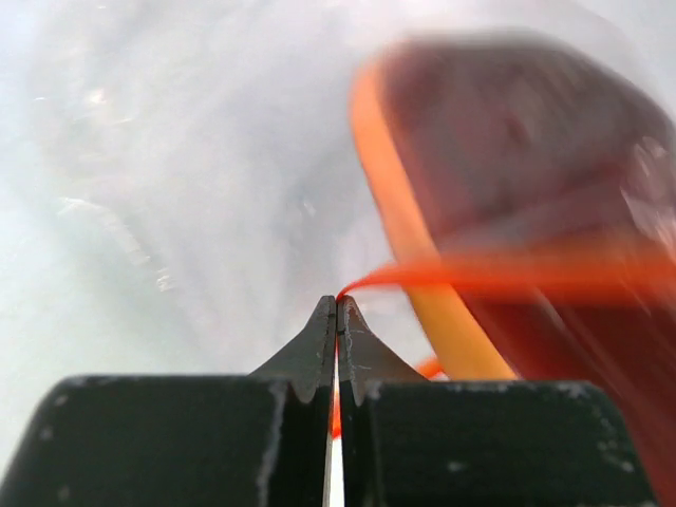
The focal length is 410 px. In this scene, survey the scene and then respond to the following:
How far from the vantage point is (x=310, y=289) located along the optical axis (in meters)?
0.265

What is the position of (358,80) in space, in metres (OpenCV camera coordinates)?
(0.011, -0.104, 0.254)

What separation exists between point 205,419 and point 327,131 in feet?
0.787

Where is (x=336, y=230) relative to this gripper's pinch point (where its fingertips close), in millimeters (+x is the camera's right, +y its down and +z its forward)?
(-1, -30, 113)

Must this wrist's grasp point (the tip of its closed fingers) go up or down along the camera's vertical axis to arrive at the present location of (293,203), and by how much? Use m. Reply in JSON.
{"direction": "up", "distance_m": 0.047}

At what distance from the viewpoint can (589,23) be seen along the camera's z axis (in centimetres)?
26.2

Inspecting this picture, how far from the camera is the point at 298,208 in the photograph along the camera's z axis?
259 millimetres

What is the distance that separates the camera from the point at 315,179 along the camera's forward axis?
0.847 ft

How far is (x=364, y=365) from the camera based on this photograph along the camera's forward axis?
0.085 meters

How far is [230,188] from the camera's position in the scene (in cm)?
25.5

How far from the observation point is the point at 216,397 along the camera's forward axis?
3.4cm

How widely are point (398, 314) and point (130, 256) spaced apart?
173 millimetres

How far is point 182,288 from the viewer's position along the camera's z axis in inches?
10.17

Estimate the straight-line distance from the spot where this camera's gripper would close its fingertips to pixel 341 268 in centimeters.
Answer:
11.6

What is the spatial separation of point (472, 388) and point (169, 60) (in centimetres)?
26.9

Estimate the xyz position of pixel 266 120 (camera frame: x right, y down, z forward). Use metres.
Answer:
(-0.045, -0.079, 0.253)

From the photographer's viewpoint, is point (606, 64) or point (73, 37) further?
point (606, 64)

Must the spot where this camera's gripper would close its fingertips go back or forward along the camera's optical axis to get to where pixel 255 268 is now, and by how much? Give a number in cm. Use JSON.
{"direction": "forward", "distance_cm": 11.1}

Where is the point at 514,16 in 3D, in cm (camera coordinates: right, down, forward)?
(11.0, -14.6, 25.8)

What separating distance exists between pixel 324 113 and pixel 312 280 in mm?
104

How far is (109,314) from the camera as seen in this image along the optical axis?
25.6 cm

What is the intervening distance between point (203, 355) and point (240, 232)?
83mm

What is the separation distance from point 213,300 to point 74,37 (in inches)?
6.82
